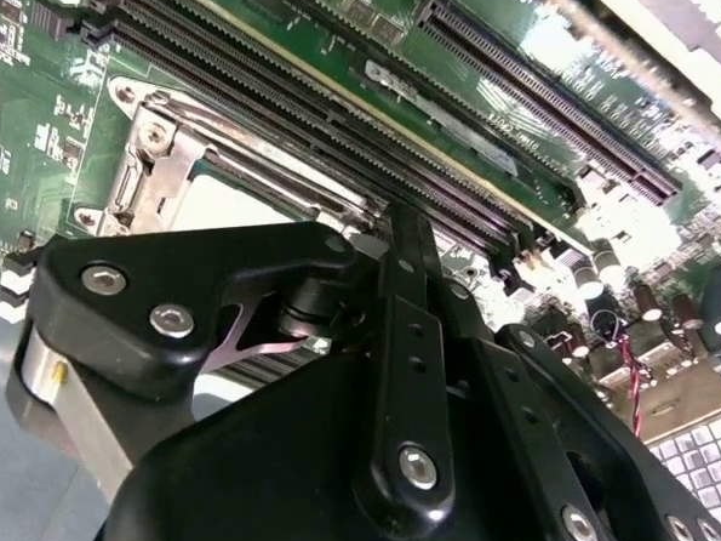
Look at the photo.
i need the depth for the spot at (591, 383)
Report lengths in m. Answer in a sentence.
Along the camera's viewing axis, the spot at (591, 383) is 0.188 meters out.

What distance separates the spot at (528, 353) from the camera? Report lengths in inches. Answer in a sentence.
The spot at (528, 353) lies at roughly 4.3 inches from the camera.

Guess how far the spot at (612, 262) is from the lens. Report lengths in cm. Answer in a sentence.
The camera sees the spot at (612, 262) at a depth of 15.7 centimeters.

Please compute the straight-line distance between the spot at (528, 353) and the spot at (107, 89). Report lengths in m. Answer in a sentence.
The spot at (107, 89) lies at a distance from the spot at (528, 353) of about 0.137 meters.

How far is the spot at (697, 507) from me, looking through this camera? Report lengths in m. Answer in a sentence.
In camera coordinates, the spot at (697, 507) has a depth of 0.082 meters.

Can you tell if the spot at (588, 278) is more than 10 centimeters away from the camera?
Yes.

